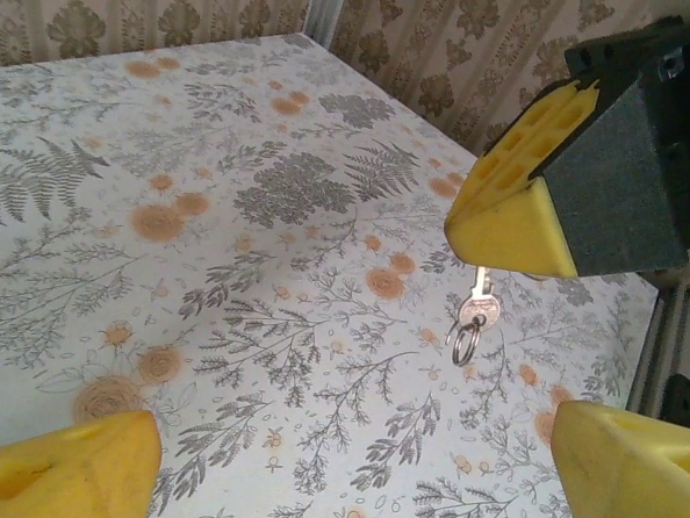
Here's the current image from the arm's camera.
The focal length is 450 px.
closest to cam between the spot at pixel (265, 405) and the key at (479, 300)?
the key at (479, 300)
closest to cam between the spot at pixel (339, 127) and the spot at pixel (117, 317)?
the spot at pixel (117, 317)
closest to cam between the spot at pixel (546, 131) and the spot at pixel (201, 109)?
the spot at pixel (546, 131)
